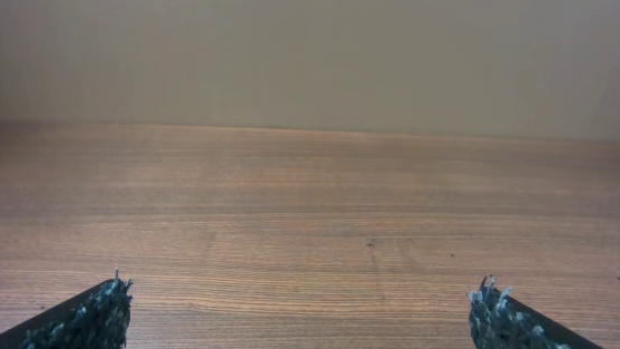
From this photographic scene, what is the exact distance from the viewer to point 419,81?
0.59m

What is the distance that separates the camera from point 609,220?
1.434 feet

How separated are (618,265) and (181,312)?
42.6 centimetres

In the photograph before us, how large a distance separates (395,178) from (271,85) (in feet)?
0.84

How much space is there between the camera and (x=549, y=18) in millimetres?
543

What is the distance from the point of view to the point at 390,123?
62.7cm

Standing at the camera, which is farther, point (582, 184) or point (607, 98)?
point (607, 98)

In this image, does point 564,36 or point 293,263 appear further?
point 564,36

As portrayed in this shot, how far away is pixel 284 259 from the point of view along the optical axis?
1.153 feet

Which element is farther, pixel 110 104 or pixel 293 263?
pixel 110 104

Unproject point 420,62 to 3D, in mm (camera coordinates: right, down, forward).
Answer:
(175, -177, 575)

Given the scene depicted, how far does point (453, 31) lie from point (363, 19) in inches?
5.54

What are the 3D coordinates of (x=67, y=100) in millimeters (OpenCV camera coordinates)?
(-409, -124, 598)

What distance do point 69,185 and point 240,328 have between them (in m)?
0.31

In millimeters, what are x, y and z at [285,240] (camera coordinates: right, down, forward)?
(-26, 68, 374)

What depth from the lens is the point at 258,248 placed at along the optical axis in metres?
0.36

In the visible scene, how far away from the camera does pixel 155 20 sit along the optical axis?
53.9 cm

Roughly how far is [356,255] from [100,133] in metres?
0.46

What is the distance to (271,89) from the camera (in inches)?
23.42

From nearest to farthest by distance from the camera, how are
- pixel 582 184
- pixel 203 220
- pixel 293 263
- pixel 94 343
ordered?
pixel 94 343, pixel 293 263, pixel 203 220, pixel 582 184

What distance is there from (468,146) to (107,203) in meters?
0.54

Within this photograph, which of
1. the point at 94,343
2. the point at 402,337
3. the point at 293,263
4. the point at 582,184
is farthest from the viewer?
the point at 582,184

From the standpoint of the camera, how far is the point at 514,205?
1.492 ft
